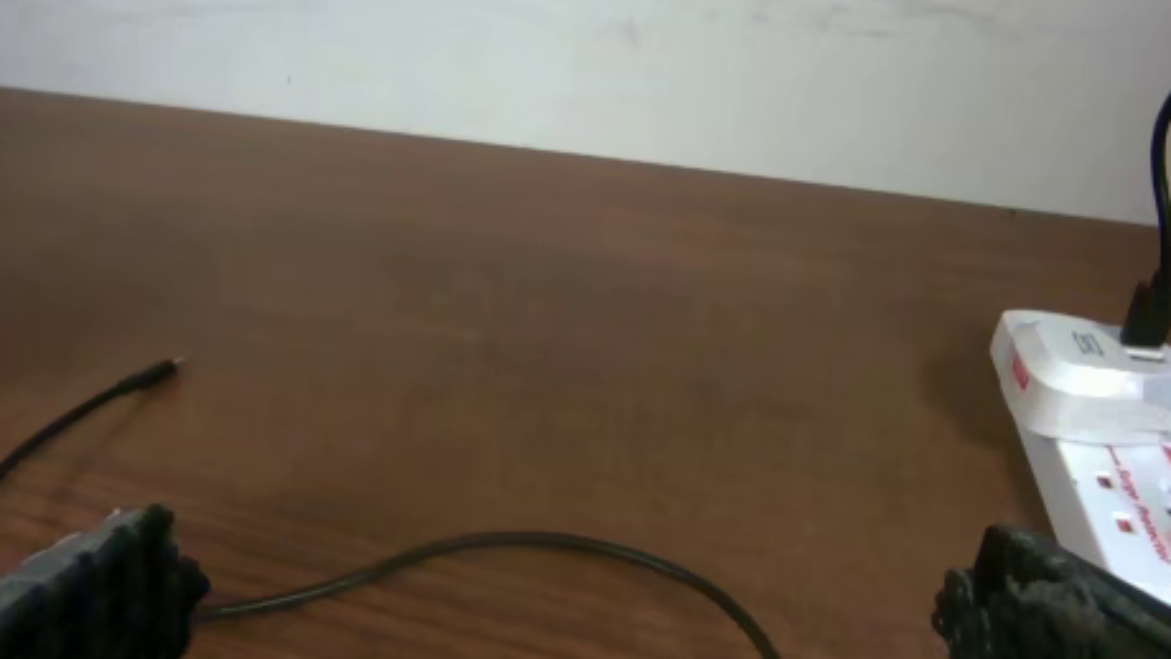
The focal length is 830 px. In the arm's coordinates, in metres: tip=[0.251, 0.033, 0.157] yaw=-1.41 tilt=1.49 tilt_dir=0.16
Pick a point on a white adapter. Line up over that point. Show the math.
White adapter: at (1106, 400)
Going straight down, the gripper lands: below the image
Offset right in the image ≈ 0.211 m
Offset up in the image ≈ 0.192 m
Image right, in the arm's axes = (cos(yaw), sin(yaw)) = (cos(-1.41), sin(-1.41)) = (0.160, -0.987)
Image up, in the arm's axes = (-sin(yaw), cos(yaw)) = (0.987, 0.160)
Move = offset right × image right + offset up × image up = 0.211 × (0.160, -0.987) + 0.192 × (0.987, 0.160) = (0.223, -0.178) m
Goal = tip + move = (0.251, 0.033) + (0.223, -0.178) = (0.474, -0.145) m
Distance to move = √(0.223² + (-0.178)²) = 0.285 m
Lined up before moving (within 0.02 m)? 0.285 ≥ 0.02, so no
